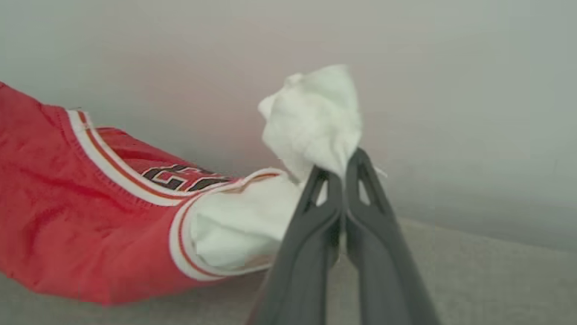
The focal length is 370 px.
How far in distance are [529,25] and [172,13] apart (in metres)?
0.338

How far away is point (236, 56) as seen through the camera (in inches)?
15.36

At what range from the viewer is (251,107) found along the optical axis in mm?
433

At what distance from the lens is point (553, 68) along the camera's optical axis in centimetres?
29.4

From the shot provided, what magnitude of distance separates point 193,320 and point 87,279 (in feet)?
0.235

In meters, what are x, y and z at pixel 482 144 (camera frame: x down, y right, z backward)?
(-0.019, 0.213, -0.376)

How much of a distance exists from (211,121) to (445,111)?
11.06 inches

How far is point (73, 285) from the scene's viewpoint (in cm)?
24.9

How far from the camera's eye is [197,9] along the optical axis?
362 mm

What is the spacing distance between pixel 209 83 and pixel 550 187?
41.6 centimetres

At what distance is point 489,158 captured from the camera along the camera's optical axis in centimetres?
38.6

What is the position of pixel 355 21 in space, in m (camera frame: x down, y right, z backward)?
(-0.131, 0.061, -0.323)

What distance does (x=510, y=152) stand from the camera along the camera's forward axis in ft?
1.224

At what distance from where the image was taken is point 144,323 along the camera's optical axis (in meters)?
0.240

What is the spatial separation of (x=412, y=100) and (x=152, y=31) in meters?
0.285

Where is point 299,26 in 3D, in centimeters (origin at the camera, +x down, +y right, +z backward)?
(-13.1, 1.0, -34.3)

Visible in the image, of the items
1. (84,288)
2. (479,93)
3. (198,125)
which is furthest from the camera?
(198,125)

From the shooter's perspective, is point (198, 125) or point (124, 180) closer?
point (124, 180)

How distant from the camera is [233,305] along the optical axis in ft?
0.803

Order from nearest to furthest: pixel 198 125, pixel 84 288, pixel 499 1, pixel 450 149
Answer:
pixel 84 288 < pixel 499 1 < pixel 450 149 < pixel 198 125

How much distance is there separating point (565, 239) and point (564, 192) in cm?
9.4

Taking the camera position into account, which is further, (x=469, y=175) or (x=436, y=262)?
(x=469, y=175)
